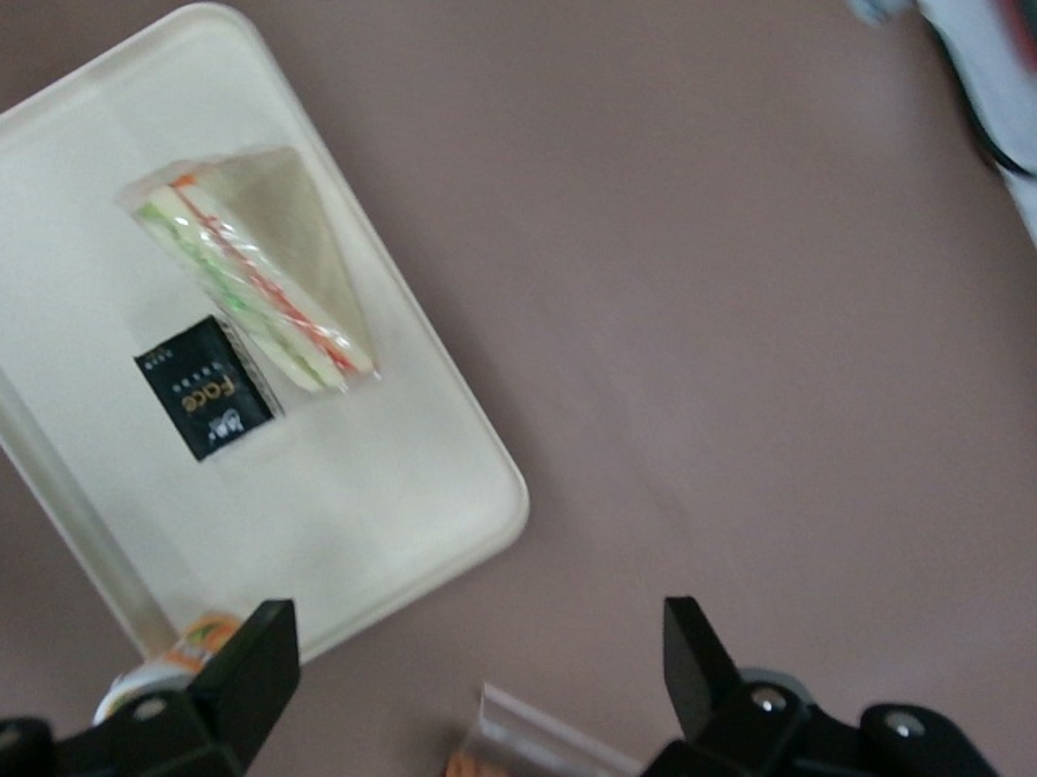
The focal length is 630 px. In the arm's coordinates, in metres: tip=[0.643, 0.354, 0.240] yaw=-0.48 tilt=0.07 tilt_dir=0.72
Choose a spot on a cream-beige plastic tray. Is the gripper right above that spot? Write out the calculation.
Cream-beige plastic tray: pixel (375, 518)
Spot straight below the gripper: (503, 449)
Offset right in the picture ≈ -0.083 m
Offset up in the picture ≈ -0.043 m
Picture right, in the arm's axes = (cos(yaw), sin(yaw)) = (cos(-0.48), sin(-0.48)) = (0.887, -0.462)
Picture up, in the arm's axes = (-sin(yaw), cos(yaw)) = (0.462, 0.887)
Move = offset right * picture right + offset up * picture up = -0.083 * (0.887, -0.462) + (-0.043) * (0.462, 0.887) = (-0.093, 0.000) m
New position = tip + move = (0.643, 0.354) + (-0.093, 0.000) = (0.550, 0.354) m
Distance to move = sqrt((-0.093)^2 + 0.000^2) = 0.093 m
Lined up (within 0.02 m)? 0.093 >= 0.02, so no
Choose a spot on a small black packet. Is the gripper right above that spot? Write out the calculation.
Small black packet: pixel (203, 389)
Spot straight below the gripper: (503, 449)
Offset right in the picture ≈ -0.175 m
Offset up in the picture ≈ 0.044 m
Picture right, in the arm's axes = (cos(yaw), sin(yaw)) = (cos(-0.48), sin(-0.48)) = (0.887, -0.462)
Picture up, in the arm's axes = (-sin(yaw), cos(yaw)) = (0.462, 0.887)
Move = offset right * picture right + offset up * picture up = -0.175 * (0.887, -0.462) + 0.044 * (0.462, 0.887) = (-0.135, 0.120) m
New position = tip + move = (0.643, 0.354) + (-0.135, 0.120) = (0.508, 0.474) m
Distance to move = sqrt((-0.135)^2 + 0.120^2) = 0.181 m
Lined up (within 0.02 m)? 0.181 >= 0.02, so no
